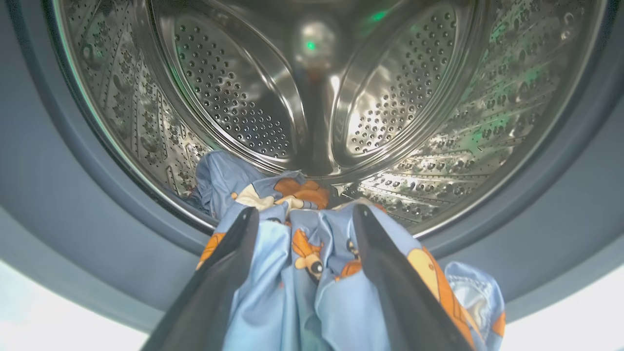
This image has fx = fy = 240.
Looking through the camera, the dull grey rubber gasket at (73, 205) is about 4.4 inches away.
Looking through the camera, pixel (528, 227) is about 5.9 inches away.
Looking through the camera, the drum at (234, 97) is about 16.4 inches away.
